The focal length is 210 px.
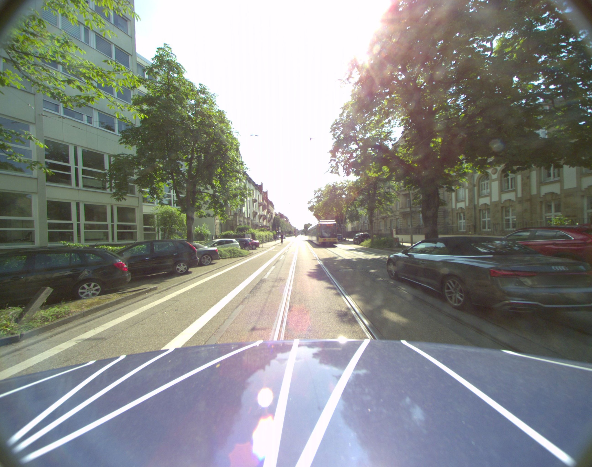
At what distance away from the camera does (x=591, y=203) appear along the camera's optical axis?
16.7 m

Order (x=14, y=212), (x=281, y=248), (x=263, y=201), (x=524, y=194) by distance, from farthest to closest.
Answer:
(x=263, y=201), (x=281, y=248), (x=524, y=194), (x=14, y=212)

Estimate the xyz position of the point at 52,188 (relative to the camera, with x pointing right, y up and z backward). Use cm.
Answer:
(-1495, 289, -1271)

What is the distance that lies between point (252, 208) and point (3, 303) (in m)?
52.1

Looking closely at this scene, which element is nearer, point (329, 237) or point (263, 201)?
point (329, 237)

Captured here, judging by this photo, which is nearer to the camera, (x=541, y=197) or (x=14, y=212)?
(x=14, y=212)

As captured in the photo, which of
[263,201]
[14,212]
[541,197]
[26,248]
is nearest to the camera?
[26,248]

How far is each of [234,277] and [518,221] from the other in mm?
24009

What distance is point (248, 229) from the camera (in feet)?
108

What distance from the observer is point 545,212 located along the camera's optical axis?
16.5 metres

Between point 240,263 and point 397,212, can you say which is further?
point 397,212

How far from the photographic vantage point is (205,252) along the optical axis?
11968mm

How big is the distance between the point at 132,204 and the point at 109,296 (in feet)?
42.0

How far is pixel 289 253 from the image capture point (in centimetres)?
1826

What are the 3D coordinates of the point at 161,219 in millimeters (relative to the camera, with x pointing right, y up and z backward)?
(-12542, 1520, -19241)

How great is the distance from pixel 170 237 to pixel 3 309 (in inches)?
700

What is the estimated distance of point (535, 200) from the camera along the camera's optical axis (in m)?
16.7

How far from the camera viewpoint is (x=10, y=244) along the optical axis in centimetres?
1282

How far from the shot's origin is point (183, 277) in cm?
914

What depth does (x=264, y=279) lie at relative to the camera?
816cm

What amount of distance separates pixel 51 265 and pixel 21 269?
0.47 metres

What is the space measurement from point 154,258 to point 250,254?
33.1 ft

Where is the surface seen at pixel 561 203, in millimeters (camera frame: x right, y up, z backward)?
(19157, 2379, -15062)
